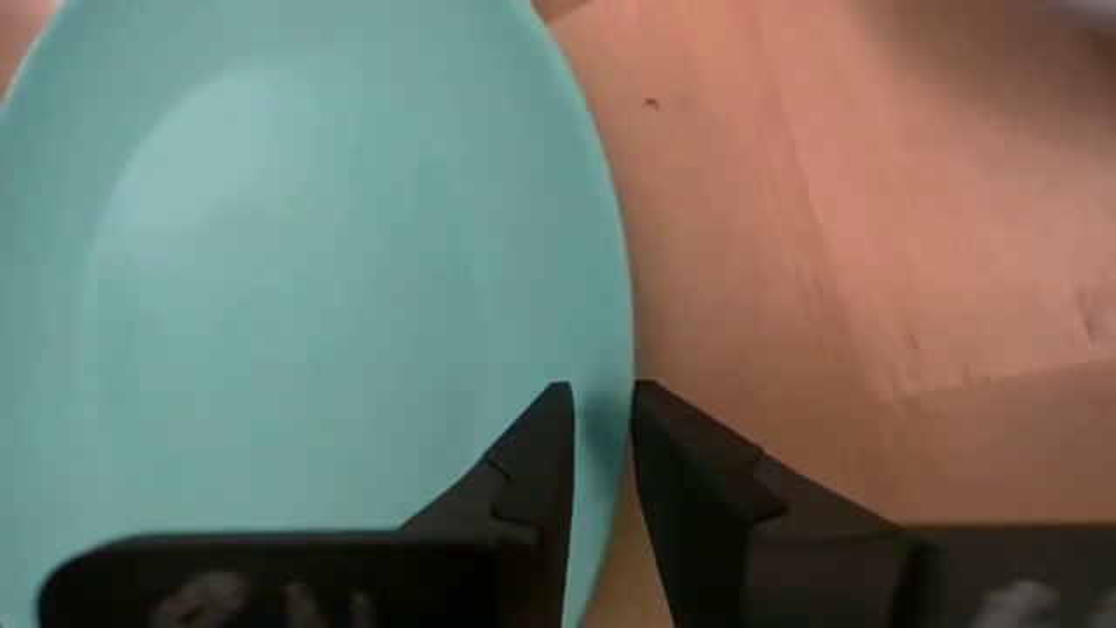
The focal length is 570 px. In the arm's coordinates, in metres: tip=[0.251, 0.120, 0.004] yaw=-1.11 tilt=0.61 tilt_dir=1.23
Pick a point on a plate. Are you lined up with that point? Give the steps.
Plate: pixel (316, 267)
Where the gripper would land if lowered straight down: (613, 408)
Gap right in the image ≈ -0.086 m
Gap up in the image ≈ 0.033 m
Image right, in the arm's axes = (cos(yaw), sin(yaw)) = (cos(-1.11), sin(-1.11)) = (0.445, -0.896)
Image up, in the arm's axes = (-sin(yaw), cos(yaw)) = (0.896, 0.445)
Move = gap right × image right + gap up × image up = -0.086 × (0.445, -0.896) + 0.033 × (0.896, 0.445) = (-0.009, 0.092) m
Target = tip + move = (0.251, 0.120) + (-0.009, 0.092) = (0.242, 0.212) m
Distance to move = √((-0.009)² + 0.092²) = 0.092 m
Lined up (within 0.02 m)? 0.092 ≥ 0.02, so no
